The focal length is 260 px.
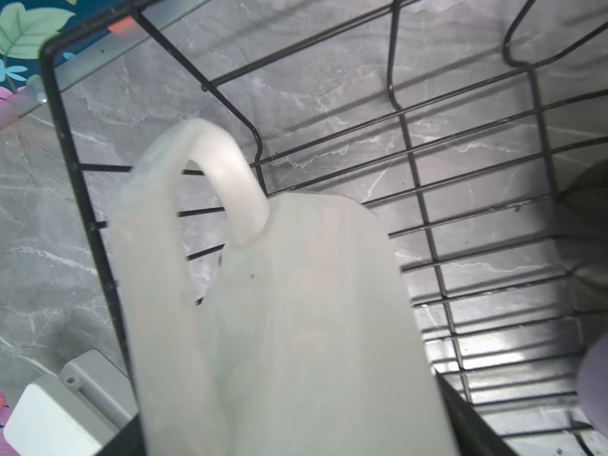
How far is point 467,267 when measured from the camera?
0.634 ft

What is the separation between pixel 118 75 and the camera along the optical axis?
0.24 meters

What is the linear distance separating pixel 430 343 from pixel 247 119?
0.755ft

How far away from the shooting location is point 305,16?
0.20 m

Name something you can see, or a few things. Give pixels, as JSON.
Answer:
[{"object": "cream mug", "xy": [299, 300]}]

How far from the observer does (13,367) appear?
29.2cm

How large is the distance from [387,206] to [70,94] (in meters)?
0.31

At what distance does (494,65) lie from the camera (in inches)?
7.08

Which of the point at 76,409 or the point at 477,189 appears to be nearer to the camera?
the point at 477,189

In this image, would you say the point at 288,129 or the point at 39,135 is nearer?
the point at 288,129

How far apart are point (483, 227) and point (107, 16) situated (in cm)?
24.4

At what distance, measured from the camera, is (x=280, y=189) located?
217 mm

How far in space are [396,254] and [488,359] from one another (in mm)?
105

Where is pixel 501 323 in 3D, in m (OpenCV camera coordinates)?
(0.152, 0.069, 0.192)

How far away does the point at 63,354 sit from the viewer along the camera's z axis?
27.5cm

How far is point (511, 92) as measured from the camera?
17.9cm

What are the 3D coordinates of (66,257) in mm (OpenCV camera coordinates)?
(-244, 28, 267)

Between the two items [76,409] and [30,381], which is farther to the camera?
[30,381]
